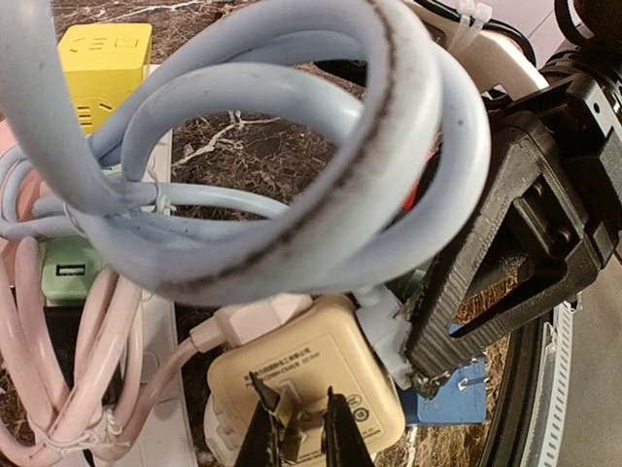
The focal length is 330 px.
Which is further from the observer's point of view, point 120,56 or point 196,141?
point 196,141

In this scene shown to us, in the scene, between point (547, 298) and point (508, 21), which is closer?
point (547, 298)

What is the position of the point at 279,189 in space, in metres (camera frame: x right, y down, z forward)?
(-0.018, -0.036, 0.261)

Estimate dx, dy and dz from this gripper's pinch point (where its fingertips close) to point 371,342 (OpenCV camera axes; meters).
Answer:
(0.019, -0.020, 0.007)

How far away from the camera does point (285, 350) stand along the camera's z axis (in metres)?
0.101

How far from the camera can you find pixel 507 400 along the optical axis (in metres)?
0.237

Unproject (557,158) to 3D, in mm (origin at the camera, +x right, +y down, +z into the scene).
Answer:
(77, -23, 79)

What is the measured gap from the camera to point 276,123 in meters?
0.300

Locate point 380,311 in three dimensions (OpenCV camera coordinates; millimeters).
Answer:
(24, 24, 100)

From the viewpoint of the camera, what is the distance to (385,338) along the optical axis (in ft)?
0.323

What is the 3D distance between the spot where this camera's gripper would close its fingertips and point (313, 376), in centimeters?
1.2

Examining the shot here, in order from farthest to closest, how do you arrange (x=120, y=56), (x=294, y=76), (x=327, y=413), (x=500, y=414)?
(x=500, y=414) > (x=120, y=56) > (x=327, y=413) > (x=294, y=76)

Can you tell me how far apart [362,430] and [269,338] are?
45mm

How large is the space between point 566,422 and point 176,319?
404mm

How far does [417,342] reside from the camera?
92 millimetres

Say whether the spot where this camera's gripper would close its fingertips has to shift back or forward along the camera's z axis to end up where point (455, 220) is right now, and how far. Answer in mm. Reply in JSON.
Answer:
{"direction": "back", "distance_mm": 43}

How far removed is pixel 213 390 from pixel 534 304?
0.367 feet

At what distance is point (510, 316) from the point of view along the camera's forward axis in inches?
3.64

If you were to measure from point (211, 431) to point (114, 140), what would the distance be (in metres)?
0.104

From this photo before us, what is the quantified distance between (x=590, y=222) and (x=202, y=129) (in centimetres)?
26.8

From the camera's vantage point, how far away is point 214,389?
0.103 m

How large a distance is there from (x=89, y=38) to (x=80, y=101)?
0.042 meters

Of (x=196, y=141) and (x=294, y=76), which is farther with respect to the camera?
(x=196, y=141)

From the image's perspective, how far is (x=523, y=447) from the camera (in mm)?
217

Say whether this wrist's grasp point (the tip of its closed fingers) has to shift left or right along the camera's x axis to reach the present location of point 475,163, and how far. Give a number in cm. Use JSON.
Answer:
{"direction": "right", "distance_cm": 2.6}

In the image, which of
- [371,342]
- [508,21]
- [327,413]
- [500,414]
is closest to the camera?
[327,413]

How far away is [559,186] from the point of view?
80 millimetres
